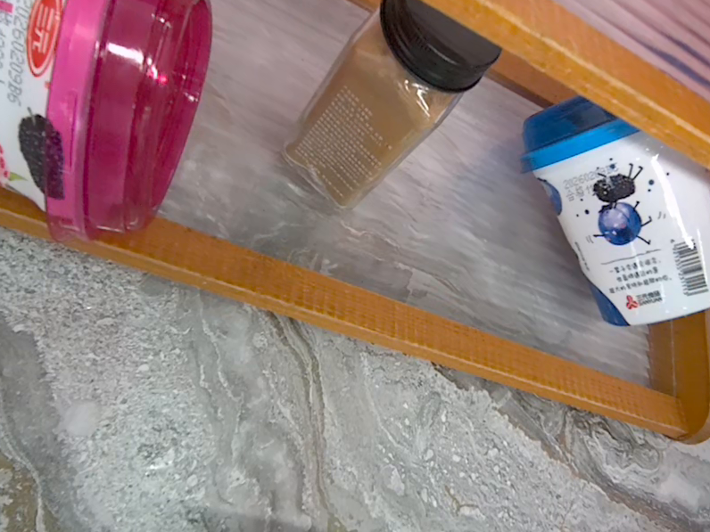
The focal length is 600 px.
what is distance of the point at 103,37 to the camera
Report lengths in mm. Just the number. 162
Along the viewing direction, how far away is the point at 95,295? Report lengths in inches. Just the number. 9.6
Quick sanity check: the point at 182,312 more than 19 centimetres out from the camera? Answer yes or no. yes
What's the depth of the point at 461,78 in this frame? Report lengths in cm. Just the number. 20.2
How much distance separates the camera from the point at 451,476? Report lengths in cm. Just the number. 28.9
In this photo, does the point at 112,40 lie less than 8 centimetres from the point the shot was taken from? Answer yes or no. no
